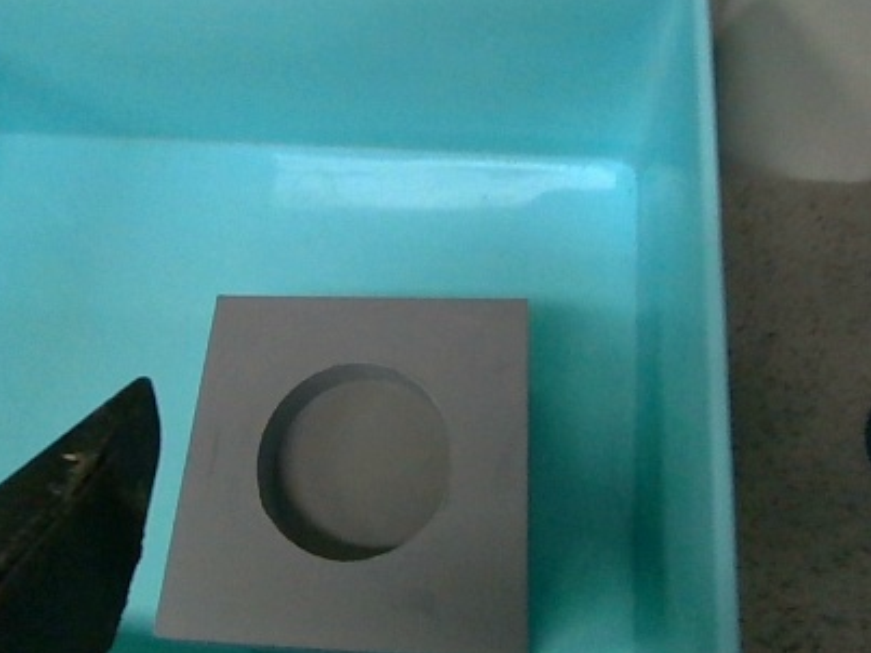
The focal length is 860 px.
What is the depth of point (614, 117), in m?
0.325
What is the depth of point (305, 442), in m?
0.236
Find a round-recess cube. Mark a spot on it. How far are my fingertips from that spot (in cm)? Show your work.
Where the fingertips would meet: pixel (492, 403), depth ≈ 10.0 cm
Round-recess cube: pixel (346, 494), depth ≈ 22.7 cm
Forward = object depth − fingertip depth = 22.7 − 10.0 = 12.7 cm
Right of the fingertips ≈ -2.9 cm
Down from the fingertips ≈ 5.3 cm
Total distance = √(forward² + right² + down²) = √(12.7² + (-2.9)² + 5.3²) = 14.1 cm
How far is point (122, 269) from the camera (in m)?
0.348
